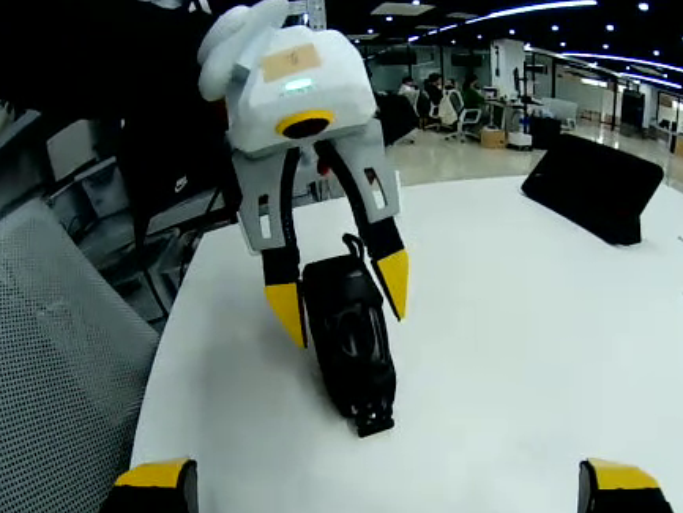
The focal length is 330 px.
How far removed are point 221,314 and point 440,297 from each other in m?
0.222

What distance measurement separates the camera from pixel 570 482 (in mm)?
125

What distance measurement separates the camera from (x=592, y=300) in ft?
0.850

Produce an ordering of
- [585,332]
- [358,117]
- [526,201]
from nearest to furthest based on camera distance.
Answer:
[358,117] < [585,332] < [526,201]

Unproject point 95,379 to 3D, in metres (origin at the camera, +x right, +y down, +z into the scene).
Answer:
(-0.225, 0.097, 0.225)

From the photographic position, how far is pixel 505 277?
31.5 centimetres

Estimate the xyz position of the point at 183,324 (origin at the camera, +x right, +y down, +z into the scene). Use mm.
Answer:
(-172, 67, 329)

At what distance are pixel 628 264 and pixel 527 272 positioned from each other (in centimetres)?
15.7

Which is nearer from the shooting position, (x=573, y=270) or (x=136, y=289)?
(x=573, y=270)

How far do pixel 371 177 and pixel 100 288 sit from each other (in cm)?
28.6

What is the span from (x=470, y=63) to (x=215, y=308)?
21.753 ft

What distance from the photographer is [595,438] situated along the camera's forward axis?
0.470 ft

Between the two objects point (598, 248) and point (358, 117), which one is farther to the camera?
point (598, 248)

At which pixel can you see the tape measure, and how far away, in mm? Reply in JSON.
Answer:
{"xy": [350, 340], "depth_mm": 181}

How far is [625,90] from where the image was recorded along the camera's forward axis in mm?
3851

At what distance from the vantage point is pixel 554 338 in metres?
0.228

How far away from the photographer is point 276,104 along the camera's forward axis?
13.2 centimetres

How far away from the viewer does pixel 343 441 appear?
0.609 ft
